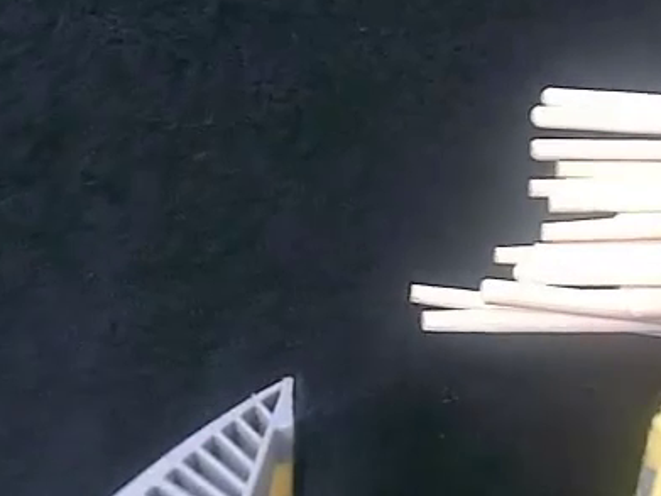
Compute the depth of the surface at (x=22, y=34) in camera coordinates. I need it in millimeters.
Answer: 221 millimeters
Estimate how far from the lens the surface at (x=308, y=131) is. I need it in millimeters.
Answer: 205 millimeters
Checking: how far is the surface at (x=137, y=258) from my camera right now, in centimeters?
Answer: 19.1 centimeters
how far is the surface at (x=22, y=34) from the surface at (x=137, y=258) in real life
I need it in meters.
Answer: 0.077 meters
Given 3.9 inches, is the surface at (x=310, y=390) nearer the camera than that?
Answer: nope
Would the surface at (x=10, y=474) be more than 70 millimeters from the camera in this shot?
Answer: yep
